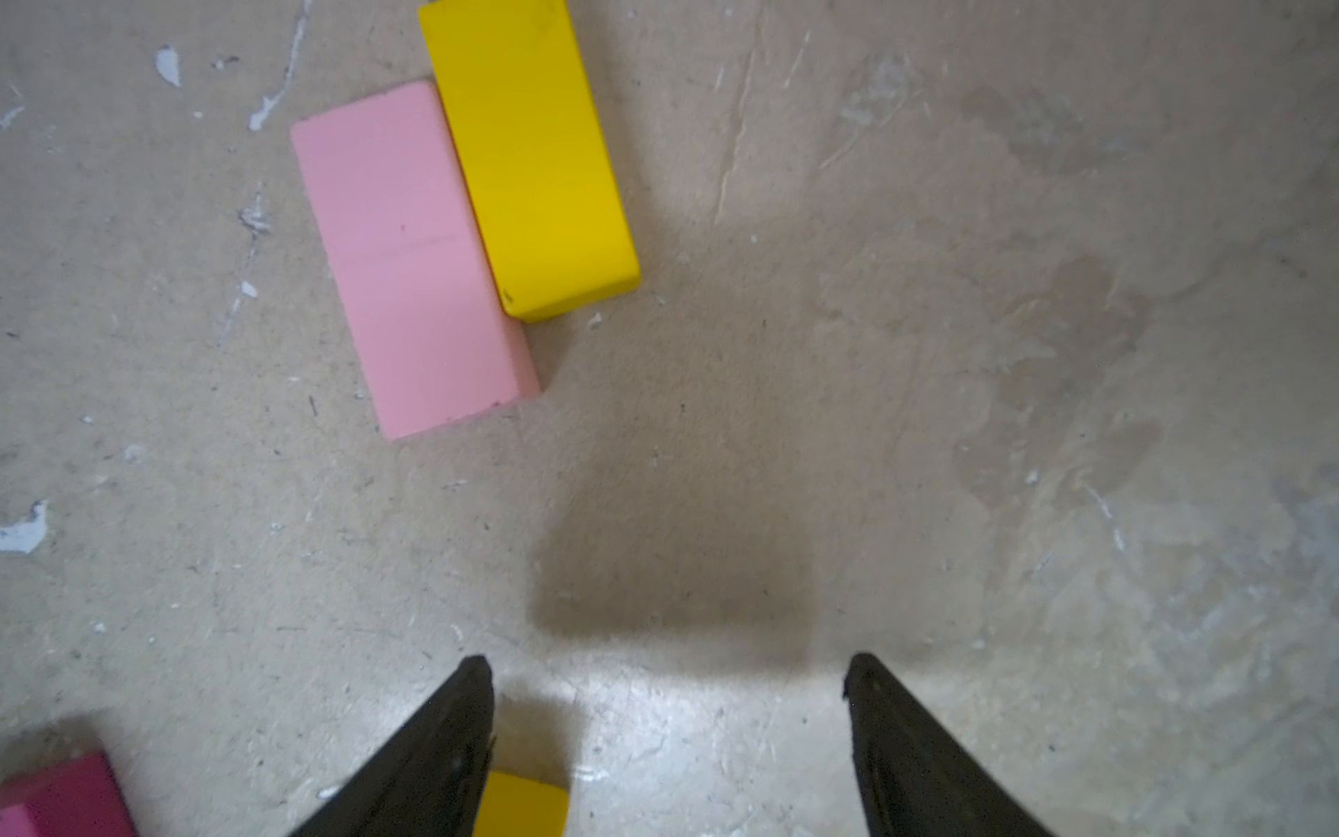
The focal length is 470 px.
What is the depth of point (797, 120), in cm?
10.6
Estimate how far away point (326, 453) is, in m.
0.109
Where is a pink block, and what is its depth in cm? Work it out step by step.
Location: (443, 353)
Endpoints: (336, 282), (479, 237)
Apparent size = √((479 - 336)² + (282 - 237)²) = 150 px
True size ≈ 2.9 cm
Distance from the camera = focal length × true size / apparent size = 470 × 2.9 / 150 = 9.1 cm
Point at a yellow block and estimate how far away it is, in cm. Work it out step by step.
Location: (504, 50)
Endpoints: (462, 167), (600, 128)
Apparent size = √((600 - 462)² + (167 - 128)²) = 143 px
True size ≈ 2.8 cm
Distance from the camera = focal length × true size / apparent size = 470 × 2.8 / 143 = 9.2 cm
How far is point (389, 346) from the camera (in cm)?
9.4
